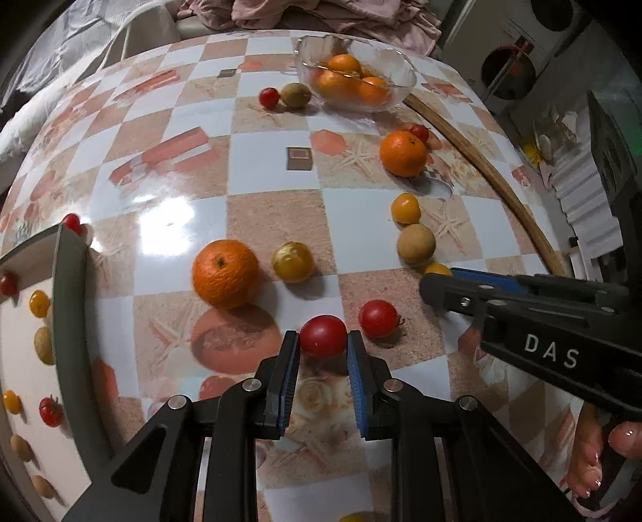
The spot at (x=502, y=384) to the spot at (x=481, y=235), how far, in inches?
The estimated distance from the spot at (x=481, y=235) to the spot at (x=502, y=384) is 5.1 inches.
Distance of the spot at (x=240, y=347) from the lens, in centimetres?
Measured from the camera, the spot at (x=240, y=347) is 12.8 centimetres away.
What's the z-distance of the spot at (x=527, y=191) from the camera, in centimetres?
The spot at (x=527, y=191) lies at roughly 22.9 centimetres from the camera.
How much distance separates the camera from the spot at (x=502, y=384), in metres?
Seen from the camera, the spot at (x=502, y=384) lies at a depth of 0.148 metres.
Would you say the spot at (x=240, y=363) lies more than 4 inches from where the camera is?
yes
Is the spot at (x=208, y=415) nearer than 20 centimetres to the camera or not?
yes
